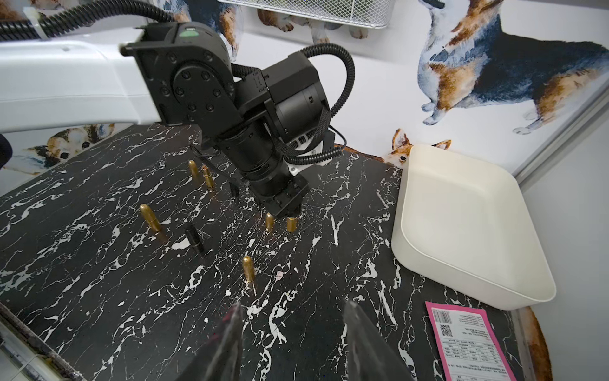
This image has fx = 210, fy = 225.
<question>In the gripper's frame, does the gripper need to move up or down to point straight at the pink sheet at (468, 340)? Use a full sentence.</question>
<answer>In gripper coordinates, the vertical direction toward the pink sheet at (468, 340) is down.</answer>
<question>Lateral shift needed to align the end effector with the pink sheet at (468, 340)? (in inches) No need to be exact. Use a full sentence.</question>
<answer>The lateral shift required before the jaws line up with the pink sheet at (468, 340) is 12 in right.</answer>
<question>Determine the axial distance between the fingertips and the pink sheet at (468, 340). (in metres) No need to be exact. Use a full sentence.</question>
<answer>Ignoring sideways offset, the pink sheet at (468, 340) is ahead of the fingertips along the tool axis by 0.16 m.</answer>
